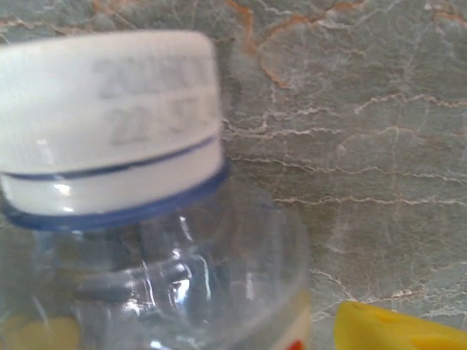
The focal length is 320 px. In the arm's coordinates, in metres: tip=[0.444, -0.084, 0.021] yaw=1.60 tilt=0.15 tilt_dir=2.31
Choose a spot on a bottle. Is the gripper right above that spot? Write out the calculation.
Bottle: at (146, 273)
Going straight down, the gripper lands at: (207, 315)
Error right in the picture ≈ -0.015 m
Error up in the picture ≈ 0.017 m
Picture right, in the arm's axes = (cos(yaw), sin(yaw)) = (cos(1.60), sin(1.60)) = (-0.029, 1.000)
Picture up, in the arm's axes = (-sin(yaw), cos(yaw)) = (-1.000, -0.029)
Move = error right × picture right + error up × picture up = -0.015 × (-0.029, 1.000) + 0.017 × (-1.000, -0.029) = (-0.017, -0.015) m
Target = tip + move = (0.444, -0.084) + (-0.017, -0.015) = (0.427, -0.099) m
Length of the move = √((-0.017)² + (-0.015)²) = 0.023 m
Lined up (within 0.02 m)? 0.023 ≥ 0.02, so no
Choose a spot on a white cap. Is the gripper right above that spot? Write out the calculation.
White cap: at (121, 106)
Going straight down, the gripper lands at: (207, 315)
Error right in the picture ≈ -0.018 m
Error up in the picture ≈ 0.060 m
Picture right, in the arm's axes = (cos(yaw), sin(yaw)) = (cos(1.60), sin(1.60)) = (-0.029, 1.000)
Picture up, in the arm's axes = (-sin(yaw), cos(yaw)) = (-1.000, -0.029)
Move = error right × picture right + error up × picture up = -0.018 × (-0.029, 1.000) + 0.060 × (-1.000, -0.029) = (-0.059, -0.020) m
Target = tip + move = (0.444, -0.084) + (-0.059, -0.020) = (0.385, -0.104) m
Length of the move = √((-0.059)² + (-0.020)²) = 0.062 m
Lined up (within 0.02 m)? 0.062 ≥ 0.02, so no
